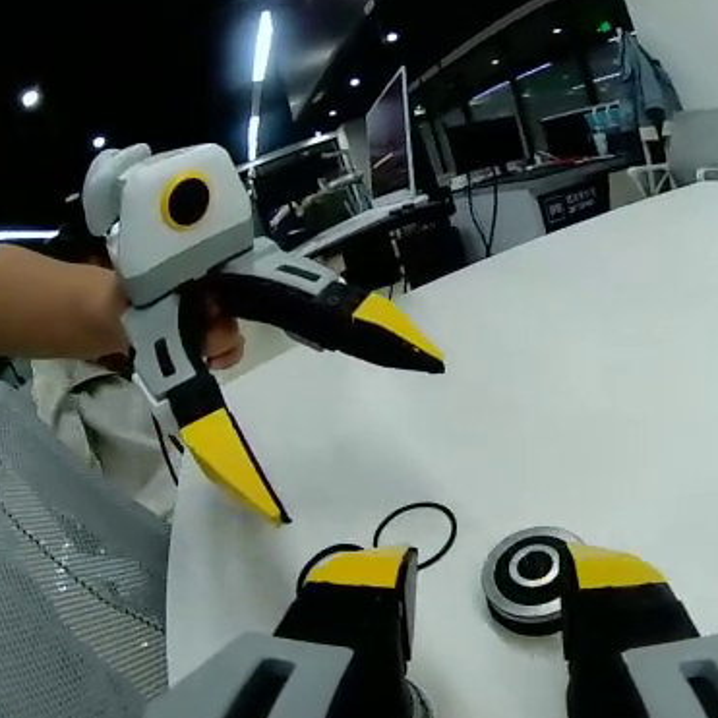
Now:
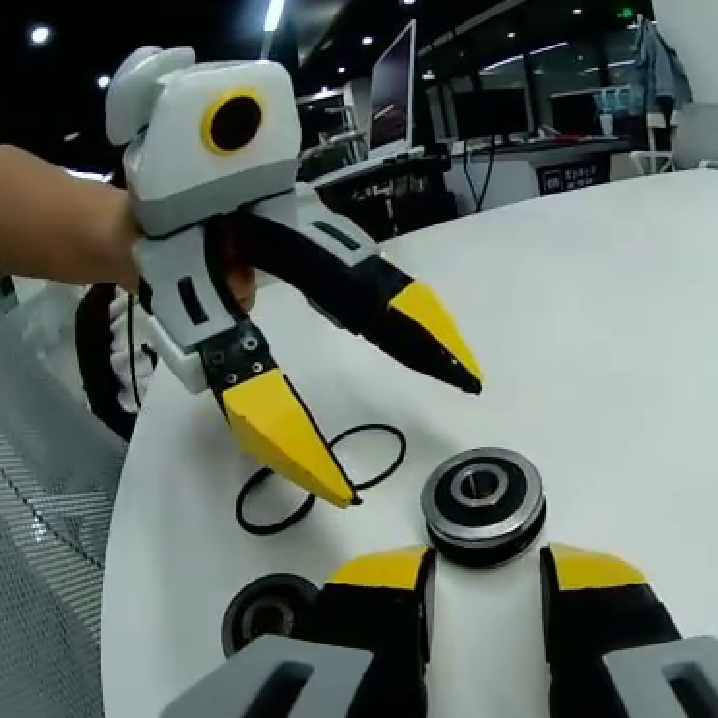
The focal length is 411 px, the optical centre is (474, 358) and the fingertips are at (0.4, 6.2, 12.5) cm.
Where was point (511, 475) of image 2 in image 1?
[560, 551]
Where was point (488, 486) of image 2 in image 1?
[543, 567]
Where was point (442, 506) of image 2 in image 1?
[501, 586]
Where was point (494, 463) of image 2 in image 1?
[546, 542]
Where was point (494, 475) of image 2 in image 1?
[547, 555]
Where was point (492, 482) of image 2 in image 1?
[546, 563]
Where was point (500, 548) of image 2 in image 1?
[552, 622]
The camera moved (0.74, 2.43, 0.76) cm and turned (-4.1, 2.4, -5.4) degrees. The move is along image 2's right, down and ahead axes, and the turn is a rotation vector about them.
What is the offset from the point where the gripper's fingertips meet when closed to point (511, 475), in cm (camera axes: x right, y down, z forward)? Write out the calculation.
In image 1: (560, 551)
Lens distortion: too large to triangulate
Depth by eye ~ 13.6 cm
Right of the camera = (x - centre x) * depth / focal length = (511 - 474) * 13.6 / 411 = 1.2 cm
Down from the camera = (y - centre y) * depth / focal length = (475 - 358) * 13.6 / 411 = 3.9 cm
From the fingertips = (right, down, depth) - fingertips = (1.2, 3.9, 13.6) - (0.4, 6.2, 12.5) = (0.8, -2.3, 1.1) cm
Between the fingers? no
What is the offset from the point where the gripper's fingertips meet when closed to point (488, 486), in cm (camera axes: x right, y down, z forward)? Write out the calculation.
In image 1: (543, 567)
Lens distortion: too large to triangulate
Depth by eye ~ 13.4 cm
Right of the camera = (x - centre x) * depth / focal length = (488 - 474) * 13.4 / 411 = 0.5 cm
Down from the camera = (y - centre y) * depth / focal length = (486 - 358) * 13.4 / 411 = 4.2 cm
From the fingertips = (right, down, depth) - fingertips = (0.5, 4.2, 13.4) - (0.4, 6.2, 12.5) = (0.1, -2.0, 0.9) cm
Between the fingers? no
